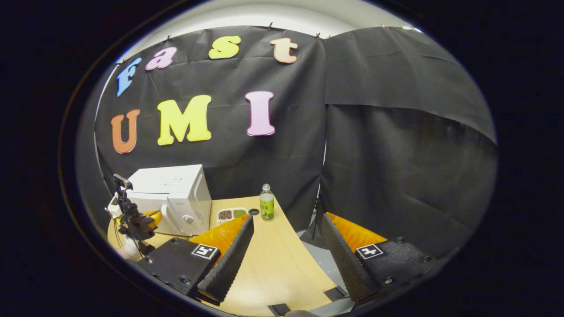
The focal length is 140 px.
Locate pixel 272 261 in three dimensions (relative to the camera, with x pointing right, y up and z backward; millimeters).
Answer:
(-41, -396, -377)

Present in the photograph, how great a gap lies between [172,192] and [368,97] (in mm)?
929

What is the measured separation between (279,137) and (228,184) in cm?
45.9

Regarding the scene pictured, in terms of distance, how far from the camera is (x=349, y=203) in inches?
30.36

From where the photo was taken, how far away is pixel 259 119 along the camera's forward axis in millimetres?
753

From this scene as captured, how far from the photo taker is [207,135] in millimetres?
697

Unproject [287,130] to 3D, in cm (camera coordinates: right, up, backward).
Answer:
(1.8, 22.1, -83.7)

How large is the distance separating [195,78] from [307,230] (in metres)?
1.676

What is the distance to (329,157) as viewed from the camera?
2.929 ft

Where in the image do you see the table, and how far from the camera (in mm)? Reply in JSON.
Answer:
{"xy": [273, 264], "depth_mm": 365}

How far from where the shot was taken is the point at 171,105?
0.550 m

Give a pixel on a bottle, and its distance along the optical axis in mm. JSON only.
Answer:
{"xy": [265, 208], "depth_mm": 556}

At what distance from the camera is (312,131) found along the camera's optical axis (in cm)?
87.1

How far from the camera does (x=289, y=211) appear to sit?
1081 millimetres

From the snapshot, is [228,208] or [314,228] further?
[314,228]

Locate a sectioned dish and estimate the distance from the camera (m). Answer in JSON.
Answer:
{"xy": [232, 215], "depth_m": 0.606}

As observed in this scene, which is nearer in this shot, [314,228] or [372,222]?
[372,222]

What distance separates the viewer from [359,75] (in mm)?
512

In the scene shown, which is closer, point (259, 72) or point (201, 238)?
point (201, 238)

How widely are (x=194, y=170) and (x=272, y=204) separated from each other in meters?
0.393
